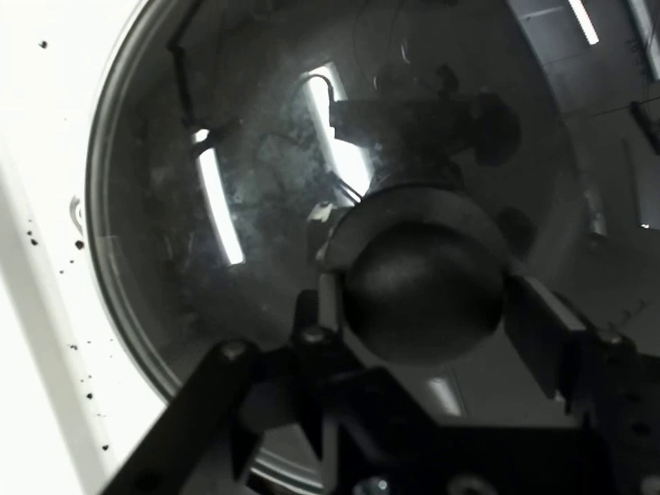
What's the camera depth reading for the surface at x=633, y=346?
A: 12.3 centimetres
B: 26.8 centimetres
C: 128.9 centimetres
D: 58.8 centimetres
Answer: A
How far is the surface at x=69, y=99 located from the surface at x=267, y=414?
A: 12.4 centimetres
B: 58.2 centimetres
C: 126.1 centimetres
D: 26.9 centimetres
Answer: D
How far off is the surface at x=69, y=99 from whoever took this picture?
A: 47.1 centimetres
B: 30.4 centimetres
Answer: B
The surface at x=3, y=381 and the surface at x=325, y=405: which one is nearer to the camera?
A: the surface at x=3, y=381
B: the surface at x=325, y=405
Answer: B
